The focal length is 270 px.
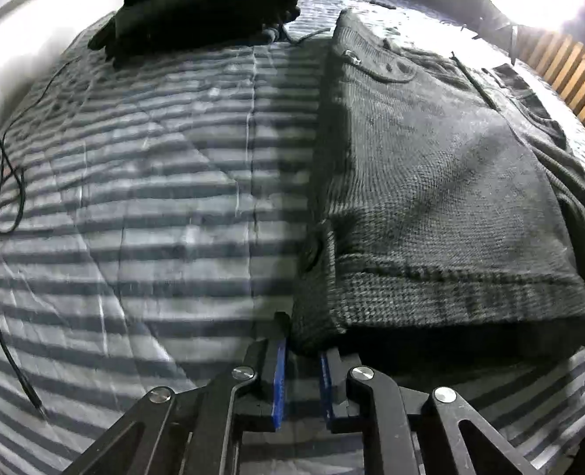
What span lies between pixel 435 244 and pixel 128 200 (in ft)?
0.60

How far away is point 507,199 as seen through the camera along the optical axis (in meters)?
0.15

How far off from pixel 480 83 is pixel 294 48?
0.870 ft

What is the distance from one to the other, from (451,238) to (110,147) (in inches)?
9.76

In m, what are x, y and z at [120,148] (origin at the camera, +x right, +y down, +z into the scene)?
(-0.138, -0.072, 0.175)

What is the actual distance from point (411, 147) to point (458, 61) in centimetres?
31.5

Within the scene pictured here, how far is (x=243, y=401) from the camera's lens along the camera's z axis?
0.07 metres

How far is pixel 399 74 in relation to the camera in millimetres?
219

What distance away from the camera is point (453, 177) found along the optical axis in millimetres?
149

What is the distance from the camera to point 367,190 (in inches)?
4.94

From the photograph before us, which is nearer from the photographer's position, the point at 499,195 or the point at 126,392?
the point at 126,392

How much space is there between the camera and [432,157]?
15.4cm

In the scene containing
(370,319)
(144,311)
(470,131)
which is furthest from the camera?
(470,131)

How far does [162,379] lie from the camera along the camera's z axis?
0.368 feet

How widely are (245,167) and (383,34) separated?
0.34 metres

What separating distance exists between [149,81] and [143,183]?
0.490ft

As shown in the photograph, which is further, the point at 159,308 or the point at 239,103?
the point at 239,103

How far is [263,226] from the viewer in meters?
0.15

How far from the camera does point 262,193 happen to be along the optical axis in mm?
163

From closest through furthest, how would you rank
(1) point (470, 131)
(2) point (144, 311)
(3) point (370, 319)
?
(3) point (370, 319)
(2) point (144, 311)
(1) point (470, 131)

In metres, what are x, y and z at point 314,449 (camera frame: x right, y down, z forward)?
(0.010, 0.104, 0.102)

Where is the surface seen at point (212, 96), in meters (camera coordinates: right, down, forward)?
(-0.070, -0.123, 0.205)

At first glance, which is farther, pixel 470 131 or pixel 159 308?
pixel 470 131
